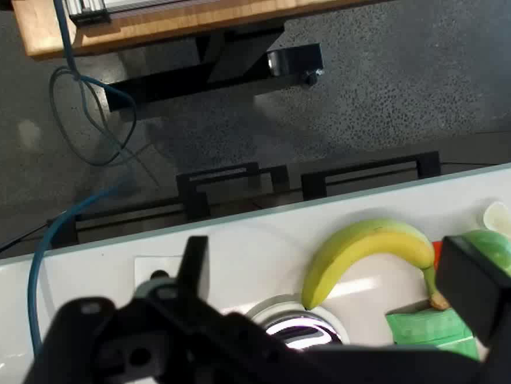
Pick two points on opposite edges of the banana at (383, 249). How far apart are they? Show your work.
Actual span ≈ 14.8 cm
Edges: (307, 273), (426, 237)
Span in the image = √((426 - 307)² + (273 - 237)²) = 124 px
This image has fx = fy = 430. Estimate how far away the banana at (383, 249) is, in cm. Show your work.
Depth = focal length · actual span / span in the image = 430 · 14.8 / 124 = 51.3 cm
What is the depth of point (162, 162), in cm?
133.3
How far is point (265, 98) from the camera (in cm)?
136.3
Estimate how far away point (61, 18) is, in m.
0.447
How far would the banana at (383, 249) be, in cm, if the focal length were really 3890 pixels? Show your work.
Depth = focal length · actual span / span in the image = 3890 · 14.8 / 124 = 464.3 cm
